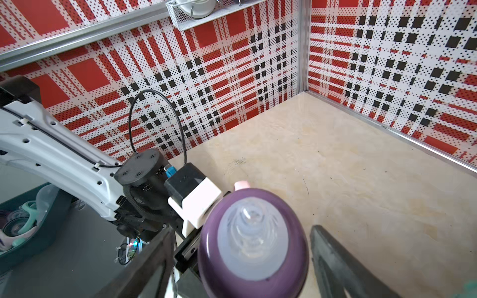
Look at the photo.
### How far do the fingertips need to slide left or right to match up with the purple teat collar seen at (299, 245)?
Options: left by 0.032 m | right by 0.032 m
right by 0.032 m

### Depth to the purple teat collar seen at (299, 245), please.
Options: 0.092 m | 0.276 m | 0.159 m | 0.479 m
0.092 m

